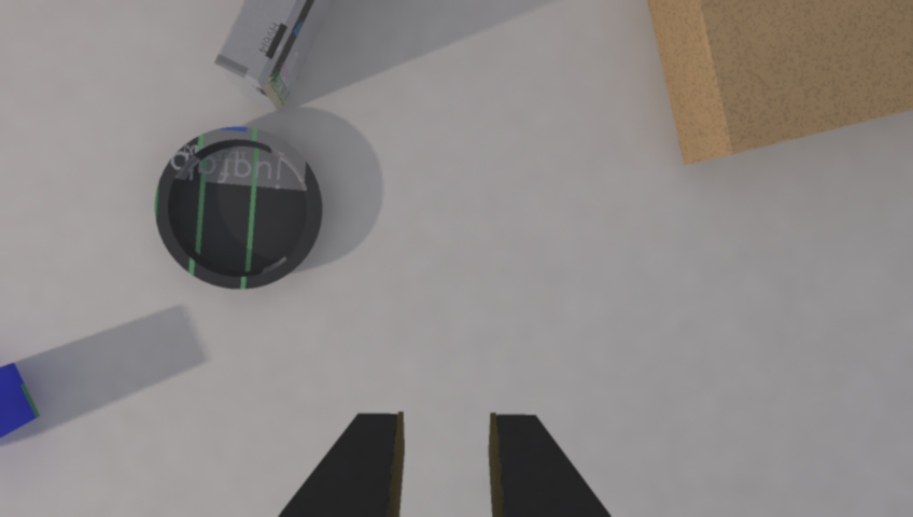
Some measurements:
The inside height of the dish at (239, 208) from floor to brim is 0.7 cm.
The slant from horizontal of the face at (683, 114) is 90 deg.
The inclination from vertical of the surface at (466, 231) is 90 deg.
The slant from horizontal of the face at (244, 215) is 0 deg.
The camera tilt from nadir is 8 deg.
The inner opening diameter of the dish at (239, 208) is 4.4 cm.
